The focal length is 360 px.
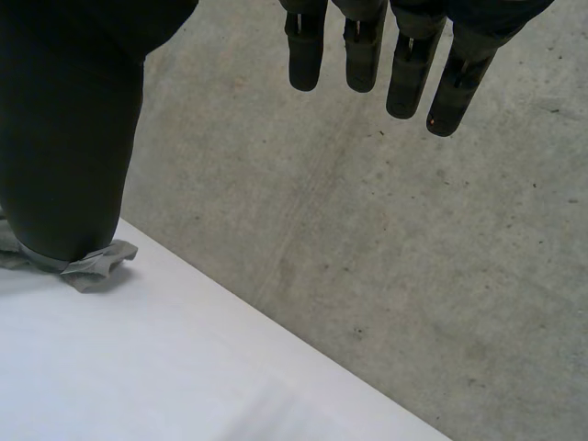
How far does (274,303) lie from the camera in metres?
0.744

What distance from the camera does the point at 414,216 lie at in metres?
0.649

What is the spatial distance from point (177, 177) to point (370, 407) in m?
0.613

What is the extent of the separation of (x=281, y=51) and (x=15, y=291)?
61.9 centimetres

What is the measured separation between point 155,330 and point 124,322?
0.045m

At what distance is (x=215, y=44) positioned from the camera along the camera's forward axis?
80.0 centimetres

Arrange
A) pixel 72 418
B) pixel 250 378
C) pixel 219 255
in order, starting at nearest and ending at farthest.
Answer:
pixel 72 418 < pixel 250 378 < pixel 219 255

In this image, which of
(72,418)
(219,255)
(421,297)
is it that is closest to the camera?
(72,418)

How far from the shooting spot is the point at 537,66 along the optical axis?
58.4 centimetres

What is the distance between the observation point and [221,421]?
16.37 inches

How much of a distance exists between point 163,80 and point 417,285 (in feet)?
2.355

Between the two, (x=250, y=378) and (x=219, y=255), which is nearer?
(x=250, y=378)

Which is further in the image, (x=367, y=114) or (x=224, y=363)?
(x=367, y=114)

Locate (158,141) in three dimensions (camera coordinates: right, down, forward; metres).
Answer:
(-0.313, -0.179, 0.853)

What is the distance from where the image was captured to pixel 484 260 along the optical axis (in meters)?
0.608

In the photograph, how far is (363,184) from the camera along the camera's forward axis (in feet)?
2.240

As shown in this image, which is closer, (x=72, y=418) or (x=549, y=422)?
(x=72, y=418)

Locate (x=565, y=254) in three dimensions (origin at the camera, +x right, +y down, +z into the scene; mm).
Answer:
(435, 58, 568)

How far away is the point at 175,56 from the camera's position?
2.753ft

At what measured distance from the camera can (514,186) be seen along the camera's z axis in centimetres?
59.4

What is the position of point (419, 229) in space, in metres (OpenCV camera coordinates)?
(0.230, 0.021, 0.646)

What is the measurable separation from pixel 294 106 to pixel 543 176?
1.503 ft

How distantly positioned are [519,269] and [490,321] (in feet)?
0.323
